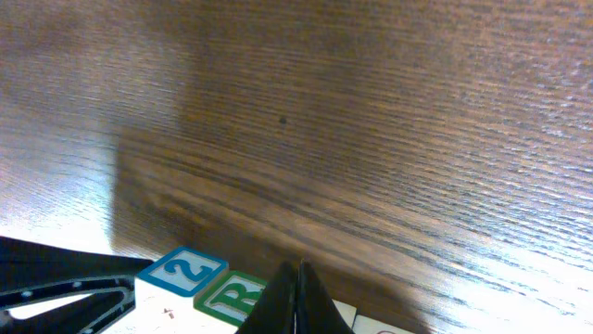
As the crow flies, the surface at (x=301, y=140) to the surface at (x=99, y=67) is 11.2 cm.
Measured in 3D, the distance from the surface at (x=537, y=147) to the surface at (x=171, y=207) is 15.0 cm.
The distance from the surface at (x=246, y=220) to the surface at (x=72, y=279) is 7.1 cm.
